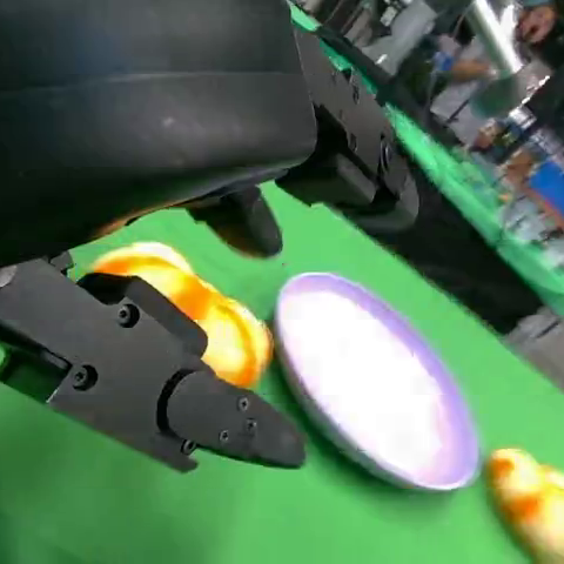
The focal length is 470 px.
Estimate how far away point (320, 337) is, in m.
0.364
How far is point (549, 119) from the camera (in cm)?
212.5
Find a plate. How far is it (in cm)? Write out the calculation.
Location: (374, 394)
Opposite edges: (286, 283), (460, 487)
Apparent size = sqrt((460 - 286)^2 + (487 - 283)^2) = 268 px
Real size ≈ 19.0 cm
Depth = focal length * real size / apparent size = 470 * 19.0 / 268 = 33.3 cm
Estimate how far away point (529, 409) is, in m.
0.559
